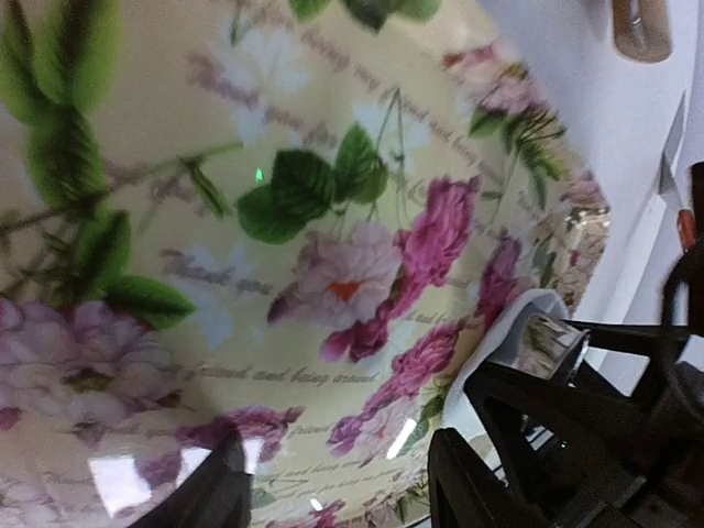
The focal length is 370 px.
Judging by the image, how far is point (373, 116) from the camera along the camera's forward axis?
79 millimetres

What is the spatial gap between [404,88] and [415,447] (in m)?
0.16

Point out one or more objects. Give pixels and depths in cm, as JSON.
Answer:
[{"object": "dough", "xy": [517, 314], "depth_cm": 15.0}, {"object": "bare board", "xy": [220, 275], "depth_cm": 7.3}]

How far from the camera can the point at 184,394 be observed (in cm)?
8.0

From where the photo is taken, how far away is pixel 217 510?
0.07 m

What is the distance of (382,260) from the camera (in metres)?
0.10

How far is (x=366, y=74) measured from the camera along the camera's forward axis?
0.07m

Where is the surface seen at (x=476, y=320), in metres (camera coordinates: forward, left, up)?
(0.140, -0.053, -0.025)

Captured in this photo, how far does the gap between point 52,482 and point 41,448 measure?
15 millimetres

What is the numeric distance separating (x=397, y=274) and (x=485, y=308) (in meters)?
0.06

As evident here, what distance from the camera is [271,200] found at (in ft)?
0.24

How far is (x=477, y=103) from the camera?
0.312 ft

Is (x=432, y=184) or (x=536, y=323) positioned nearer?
(x=432, y=184)

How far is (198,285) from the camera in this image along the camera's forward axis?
0.07 metres

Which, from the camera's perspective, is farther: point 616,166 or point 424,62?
point 616,166

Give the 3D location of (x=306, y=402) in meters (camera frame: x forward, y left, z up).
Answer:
(0.104, 0.011, -0.042)

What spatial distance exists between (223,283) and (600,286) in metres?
0.33

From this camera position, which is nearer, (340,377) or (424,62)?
(424,62)
